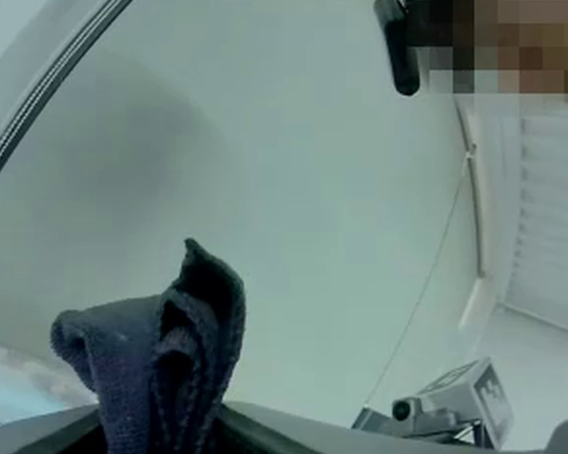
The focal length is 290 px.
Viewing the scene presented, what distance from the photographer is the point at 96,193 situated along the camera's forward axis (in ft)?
1.335

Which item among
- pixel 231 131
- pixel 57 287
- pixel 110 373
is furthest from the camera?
pixel 231 131

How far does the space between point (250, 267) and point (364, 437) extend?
610 mm

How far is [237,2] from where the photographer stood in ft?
1.902

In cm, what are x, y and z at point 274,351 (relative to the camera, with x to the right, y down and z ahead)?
(-1.2, 34.0, 79.2)

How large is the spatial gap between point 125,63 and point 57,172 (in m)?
0.225

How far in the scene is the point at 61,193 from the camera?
363 mm

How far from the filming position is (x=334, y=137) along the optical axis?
859 mm

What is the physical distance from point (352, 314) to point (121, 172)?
91.3cm

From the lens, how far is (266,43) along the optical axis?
648 mm

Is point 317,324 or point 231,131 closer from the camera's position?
point 231,131

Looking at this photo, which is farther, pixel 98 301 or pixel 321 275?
pixel 321 275

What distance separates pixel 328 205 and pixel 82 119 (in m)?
0.659

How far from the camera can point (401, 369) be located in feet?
5.582

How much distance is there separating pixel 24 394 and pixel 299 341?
889mm

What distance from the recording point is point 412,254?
142.4 cm

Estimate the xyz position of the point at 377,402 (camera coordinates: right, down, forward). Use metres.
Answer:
(0.574, 0.926, 1.558)

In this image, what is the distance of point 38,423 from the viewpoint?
0.053m

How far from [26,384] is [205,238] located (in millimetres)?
813

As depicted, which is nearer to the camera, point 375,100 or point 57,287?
point 57,287

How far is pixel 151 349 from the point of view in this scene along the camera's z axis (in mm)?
80

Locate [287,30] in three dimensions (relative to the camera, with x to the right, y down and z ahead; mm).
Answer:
(41, -480, 696)

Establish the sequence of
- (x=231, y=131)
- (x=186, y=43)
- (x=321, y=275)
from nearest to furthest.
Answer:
1. (x=186, y=43)
2. (x=231, y=131)
3. (x=321, y=275)
